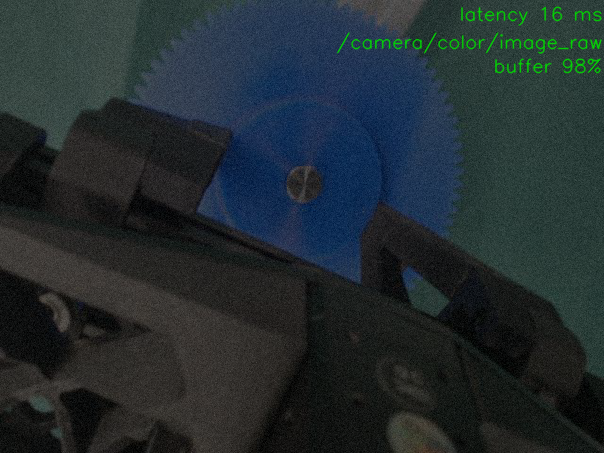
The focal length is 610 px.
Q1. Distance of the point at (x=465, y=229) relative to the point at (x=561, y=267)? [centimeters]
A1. 4.4 centimetres

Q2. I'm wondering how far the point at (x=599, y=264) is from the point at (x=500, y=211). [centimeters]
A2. 4.8 centimetres

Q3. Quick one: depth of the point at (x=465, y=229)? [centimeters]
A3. 25.3 centimetres

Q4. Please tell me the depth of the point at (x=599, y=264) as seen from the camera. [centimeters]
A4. 25.5 centimetres

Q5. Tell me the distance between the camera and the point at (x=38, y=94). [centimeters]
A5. 25.0 centimetres

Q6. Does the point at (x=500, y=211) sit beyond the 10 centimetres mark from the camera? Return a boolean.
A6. true

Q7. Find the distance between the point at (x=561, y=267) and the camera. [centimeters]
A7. 25.6 centimetres

